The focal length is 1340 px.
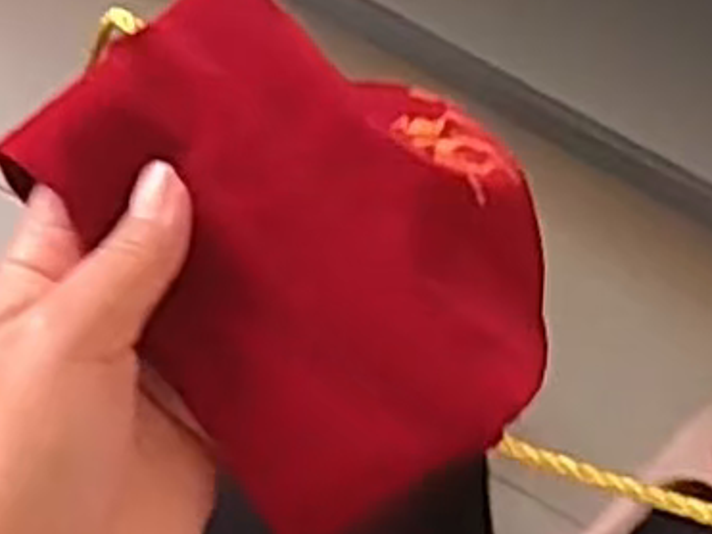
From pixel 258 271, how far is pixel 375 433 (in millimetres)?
49

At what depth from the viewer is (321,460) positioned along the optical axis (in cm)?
32.9

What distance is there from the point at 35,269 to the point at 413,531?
213 mm

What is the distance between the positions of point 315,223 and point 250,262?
2.0 cm

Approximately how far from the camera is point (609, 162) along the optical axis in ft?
3.147

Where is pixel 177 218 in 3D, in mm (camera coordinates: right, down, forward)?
(-44, -12, 330)

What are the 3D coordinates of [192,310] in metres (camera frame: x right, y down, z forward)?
(-0.041, 0.011, 0.329)

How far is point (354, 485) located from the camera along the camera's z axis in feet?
1.087

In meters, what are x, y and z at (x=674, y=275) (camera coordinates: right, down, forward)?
(0.220, 0.006, 0.983)

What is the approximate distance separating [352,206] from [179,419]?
7.0cm

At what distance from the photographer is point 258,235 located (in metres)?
0.338

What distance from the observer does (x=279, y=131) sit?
0.351m

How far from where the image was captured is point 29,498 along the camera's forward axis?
0.292 m

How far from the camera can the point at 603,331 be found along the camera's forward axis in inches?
39.30

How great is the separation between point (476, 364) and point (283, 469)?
5.5cm

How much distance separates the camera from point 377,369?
0.332m

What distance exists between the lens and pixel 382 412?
332mm
